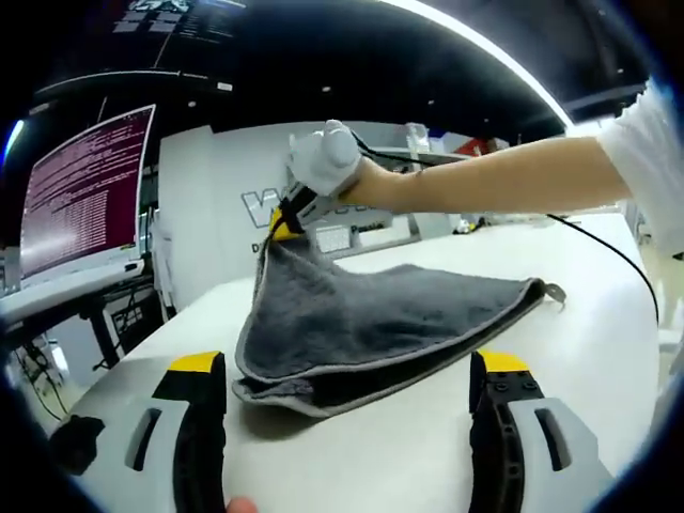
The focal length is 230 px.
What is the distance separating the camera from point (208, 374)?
0.238ft

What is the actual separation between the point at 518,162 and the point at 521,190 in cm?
3.0

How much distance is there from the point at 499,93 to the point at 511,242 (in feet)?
12.235

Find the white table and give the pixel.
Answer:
(599,353)

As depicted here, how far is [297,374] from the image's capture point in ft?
0.448

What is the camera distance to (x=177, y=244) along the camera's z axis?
206.2cm

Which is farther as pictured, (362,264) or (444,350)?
(362,264)

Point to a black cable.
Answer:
(617, 251)

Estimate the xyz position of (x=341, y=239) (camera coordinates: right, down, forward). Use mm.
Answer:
(-57, -190, 2587)

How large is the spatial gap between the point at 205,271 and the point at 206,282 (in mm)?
122

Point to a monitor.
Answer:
(80,187)

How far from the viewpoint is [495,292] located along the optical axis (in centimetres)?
23.9

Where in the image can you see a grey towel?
(374, 321)

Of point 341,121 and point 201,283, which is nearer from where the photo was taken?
point 201,283

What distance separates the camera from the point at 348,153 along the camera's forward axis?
0.205 metres

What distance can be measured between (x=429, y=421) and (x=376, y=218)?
315.3 centimetres

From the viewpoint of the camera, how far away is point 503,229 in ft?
3.657

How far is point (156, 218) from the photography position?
1839 mm

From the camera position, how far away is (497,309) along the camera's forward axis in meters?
0.192

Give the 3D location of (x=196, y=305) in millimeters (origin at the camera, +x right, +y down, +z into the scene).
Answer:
(-447, 144, 557)

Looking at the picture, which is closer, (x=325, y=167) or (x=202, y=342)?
(x=325, y=167)
